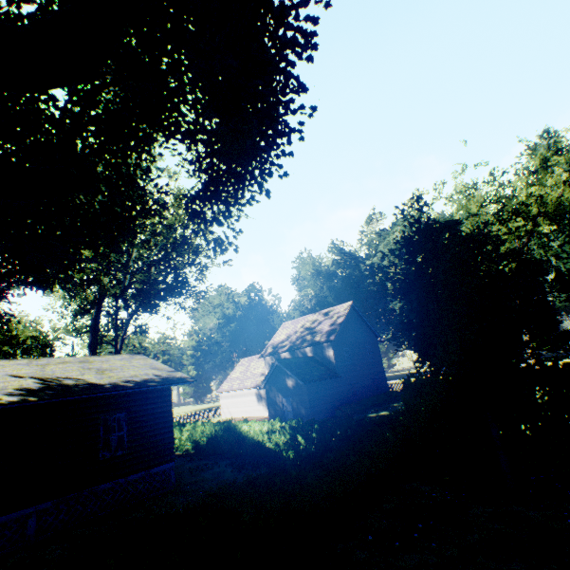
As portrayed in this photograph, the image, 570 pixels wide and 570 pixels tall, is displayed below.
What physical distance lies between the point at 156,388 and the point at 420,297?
39.8ft

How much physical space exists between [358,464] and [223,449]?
13.0 meters

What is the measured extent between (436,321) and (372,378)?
27.1 metres

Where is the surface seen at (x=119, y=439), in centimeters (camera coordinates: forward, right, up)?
(1786, -991, -923)

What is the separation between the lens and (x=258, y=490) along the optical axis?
668 centimetres

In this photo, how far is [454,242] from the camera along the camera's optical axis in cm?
901

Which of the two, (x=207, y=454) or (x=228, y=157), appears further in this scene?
(x=207, y=454)

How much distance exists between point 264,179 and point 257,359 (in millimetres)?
36659

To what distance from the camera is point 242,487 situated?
6.59 metres

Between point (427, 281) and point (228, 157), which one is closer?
point (427, 281)

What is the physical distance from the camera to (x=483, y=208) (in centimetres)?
2910

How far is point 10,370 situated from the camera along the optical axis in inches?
507

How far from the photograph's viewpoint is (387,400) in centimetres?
3295

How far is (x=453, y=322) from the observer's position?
8.67 m

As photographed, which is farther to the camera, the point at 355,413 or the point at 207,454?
the point at 355,413

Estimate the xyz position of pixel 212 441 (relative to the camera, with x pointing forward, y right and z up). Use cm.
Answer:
(1888, -452, -984)

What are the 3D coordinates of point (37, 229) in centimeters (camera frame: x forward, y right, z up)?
(1327, -1091, 243)

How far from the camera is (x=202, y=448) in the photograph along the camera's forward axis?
19.8 metres

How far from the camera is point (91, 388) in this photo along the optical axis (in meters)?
11.6

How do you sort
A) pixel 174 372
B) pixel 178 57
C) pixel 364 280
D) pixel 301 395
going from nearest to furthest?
pixel 178 57, pixel 174 372, pixel 301 395, pixel 364 280

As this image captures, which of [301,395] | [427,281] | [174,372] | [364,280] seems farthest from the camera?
[364,280]

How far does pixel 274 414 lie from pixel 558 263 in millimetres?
51631

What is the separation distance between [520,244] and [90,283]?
42.0 m
